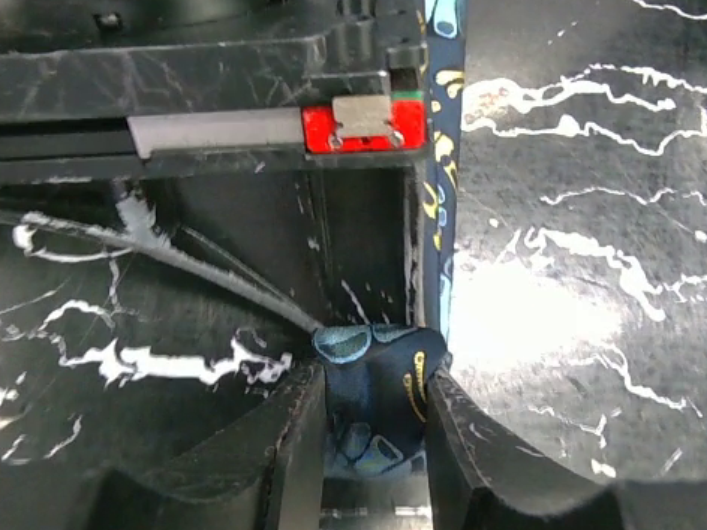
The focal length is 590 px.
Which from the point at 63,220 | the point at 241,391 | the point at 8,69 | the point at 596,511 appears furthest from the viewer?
the point at 241,391

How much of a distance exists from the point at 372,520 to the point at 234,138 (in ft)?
0.41

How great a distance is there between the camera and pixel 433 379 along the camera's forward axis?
0.14m

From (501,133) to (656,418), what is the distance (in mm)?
108

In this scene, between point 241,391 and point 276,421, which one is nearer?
point 276,421

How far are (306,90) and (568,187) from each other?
129 mm

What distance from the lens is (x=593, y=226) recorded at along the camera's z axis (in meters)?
0.19

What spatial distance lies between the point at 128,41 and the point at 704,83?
0.643 feet

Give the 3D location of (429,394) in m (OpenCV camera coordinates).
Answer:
(0.019, 0.032, 0.141)

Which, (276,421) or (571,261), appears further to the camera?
(571,261)

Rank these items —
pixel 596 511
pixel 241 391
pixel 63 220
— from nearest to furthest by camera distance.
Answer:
pixel 596 511 → pixel 63 220 → pixel 241 391

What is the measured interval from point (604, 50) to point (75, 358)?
199 millimetres

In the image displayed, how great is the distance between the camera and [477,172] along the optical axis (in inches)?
7.55

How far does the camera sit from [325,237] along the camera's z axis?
0.13 meters

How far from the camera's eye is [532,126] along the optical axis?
196mm

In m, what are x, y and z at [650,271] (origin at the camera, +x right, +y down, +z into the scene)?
(0.100, 0.002, 0.191)

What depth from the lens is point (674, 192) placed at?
0.20m

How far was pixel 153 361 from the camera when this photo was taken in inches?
6.90

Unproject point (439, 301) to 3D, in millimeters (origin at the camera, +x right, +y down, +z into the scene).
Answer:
(25, 11, 171)

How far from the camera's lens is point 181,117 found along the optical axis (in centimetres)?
10.0

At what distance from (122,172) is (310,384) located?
0.187 feet

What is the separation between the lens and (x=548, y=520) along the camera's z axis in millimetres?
47

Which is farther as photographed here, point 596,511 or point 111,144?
point 111,144
